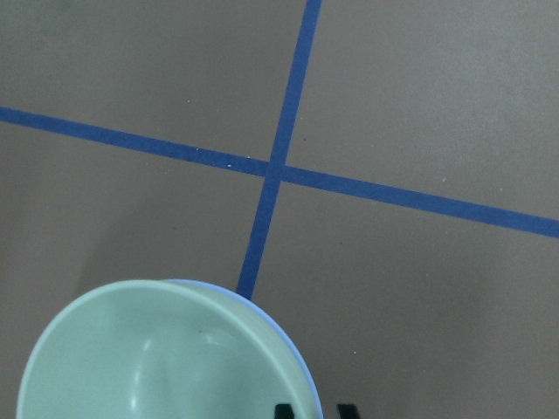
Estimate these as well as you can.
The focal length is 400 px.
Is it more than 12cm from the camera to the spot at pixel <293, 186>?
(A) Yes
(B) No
(A)
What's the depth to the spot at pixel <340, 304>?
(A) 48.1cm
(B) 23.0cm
(B)
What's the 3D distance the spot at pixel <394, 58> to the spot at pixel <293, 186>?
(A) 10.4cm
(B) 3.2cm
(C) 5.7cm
(A)
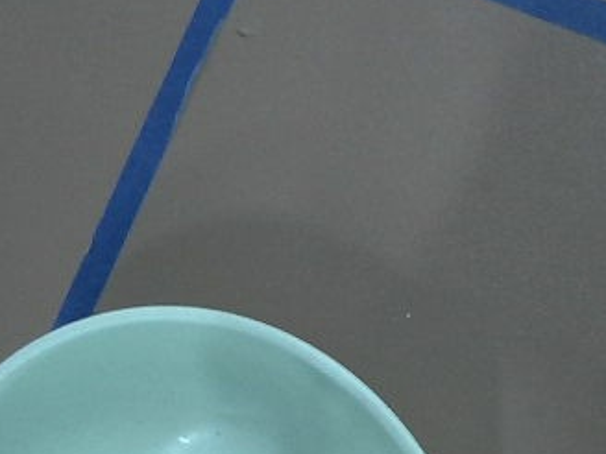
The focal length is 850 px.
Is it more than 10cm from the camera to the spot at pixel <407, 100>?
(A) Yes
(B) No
(A)
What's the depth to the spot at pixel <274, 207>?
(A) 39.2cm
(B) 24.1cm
(B)
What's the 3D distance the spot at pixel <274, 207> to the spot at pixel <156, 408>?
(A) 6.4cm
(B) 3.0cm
(A)
